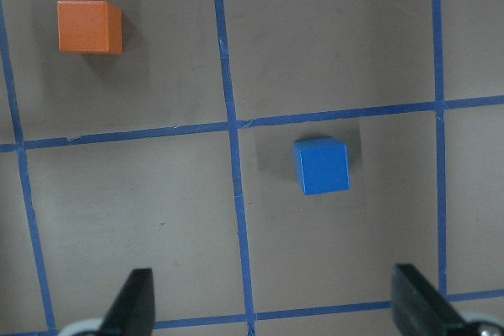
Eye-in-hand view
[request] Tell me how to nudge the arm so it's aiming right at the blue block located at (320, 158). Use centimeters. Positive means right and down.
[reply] 6.9, -0.5
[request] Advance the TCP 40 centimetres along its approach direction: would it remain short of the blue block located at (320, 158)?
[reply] no
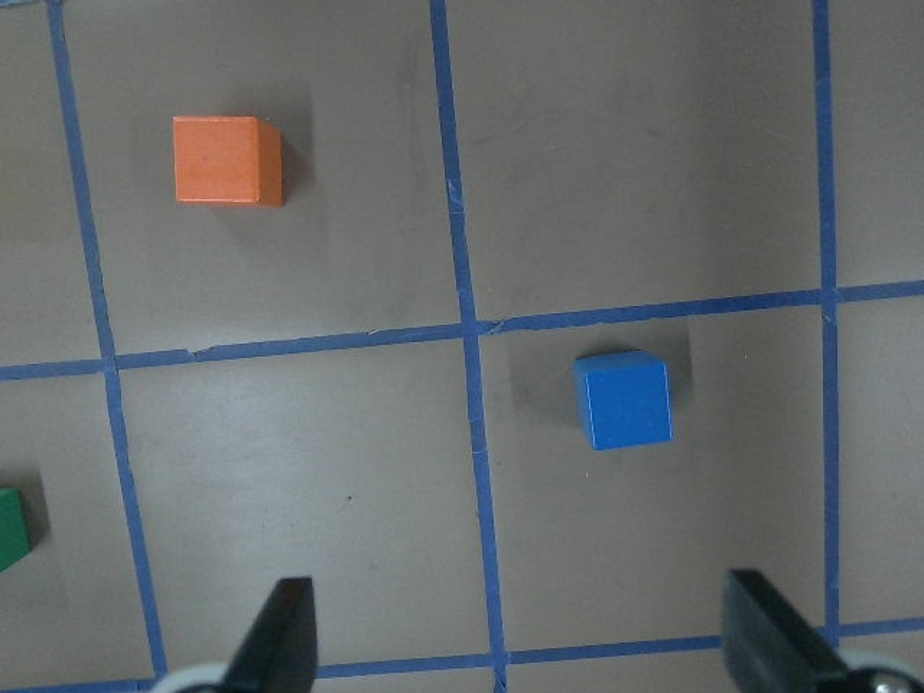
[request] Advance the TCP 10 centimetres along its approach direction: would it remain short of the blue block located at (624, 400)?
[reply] yes
